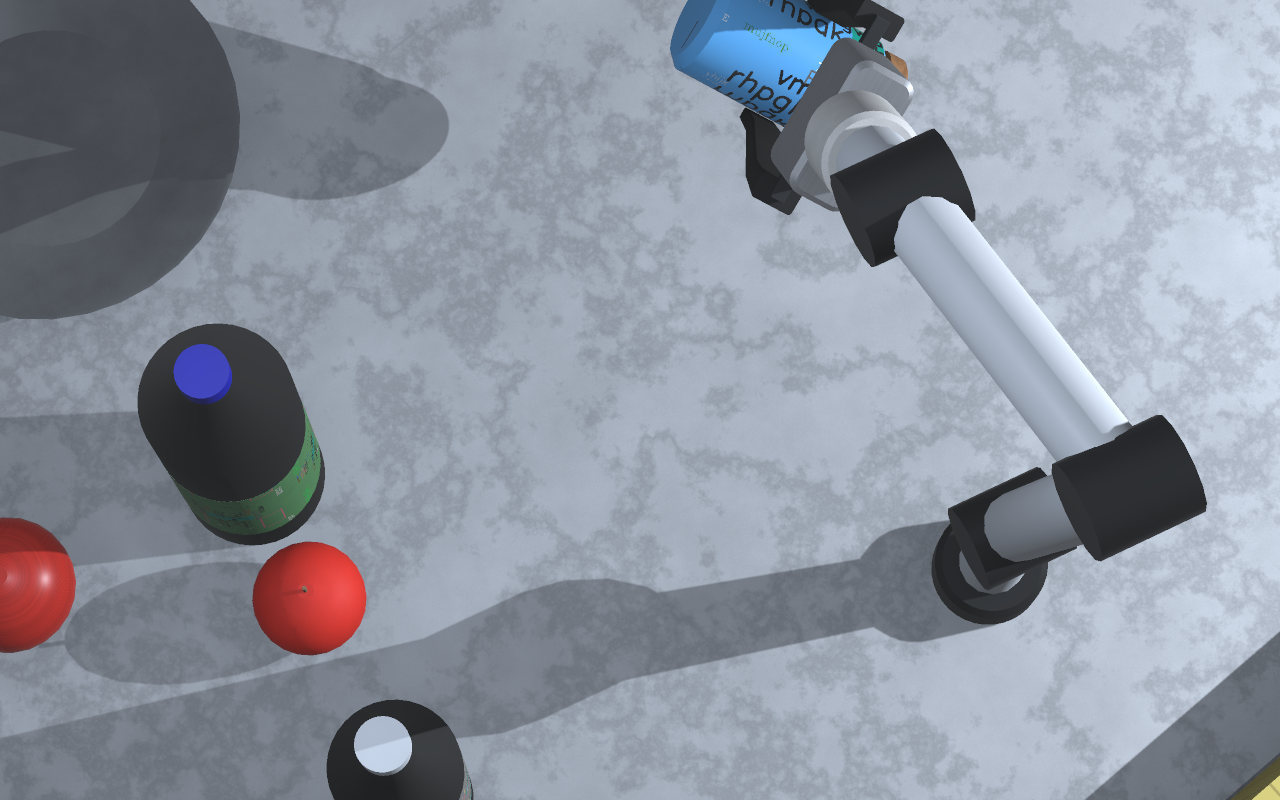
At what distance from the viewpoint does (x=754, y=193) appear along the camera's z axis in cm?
214.2

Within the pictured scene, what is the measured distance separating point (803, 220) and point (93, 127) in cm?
44.9

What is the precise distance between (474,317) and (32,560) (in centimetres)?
31.5

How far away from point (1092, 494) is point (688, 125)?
656 mm

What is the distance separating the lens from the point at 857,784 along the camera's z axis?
233.8 cm

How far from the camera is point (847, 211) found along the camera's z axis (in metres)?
1.957

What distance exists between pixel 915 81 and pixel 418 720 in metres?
0.564

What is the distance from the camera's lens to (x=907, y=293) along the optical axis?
94.48 inches

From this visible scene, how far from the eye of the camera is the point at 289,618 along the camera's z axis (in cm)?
229.7

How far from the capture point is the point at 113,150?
2410 mm

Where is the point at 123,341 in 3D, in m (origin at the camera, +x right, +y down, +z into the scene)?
(-0.321, -0.036, 2.390)

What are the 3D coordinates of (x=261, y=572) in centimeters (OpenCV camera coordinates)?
(-22.8, 10.4, 231.5)

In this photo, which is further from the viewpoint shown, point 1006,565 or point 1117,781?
point 1117,781

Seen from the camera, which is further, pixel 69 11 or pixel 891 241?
pixel 69 11

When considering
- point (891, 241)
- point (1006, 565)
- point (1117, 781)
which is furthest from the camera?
point (1117, 781)

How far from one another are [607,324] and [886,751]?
31.6 centimetres

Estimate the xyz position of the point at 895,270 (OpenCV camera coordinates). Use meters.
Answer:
(0.160, -0.081, 2.403)

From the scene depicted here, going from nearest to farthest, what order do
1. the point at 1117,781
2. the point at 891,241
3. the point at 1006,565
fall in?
the point at 891,241
the point at 1006,565
the point at 1117,781

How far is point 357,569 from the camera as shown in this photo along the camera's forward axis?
2.324 metres

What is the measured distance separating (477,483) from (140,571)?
0.701 ft

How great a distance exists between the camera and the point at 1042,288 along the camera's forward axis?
240.1cm

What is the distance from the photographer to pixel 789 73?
2203 mm

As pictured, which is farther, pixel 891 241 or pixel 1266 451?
pixel 1266 451
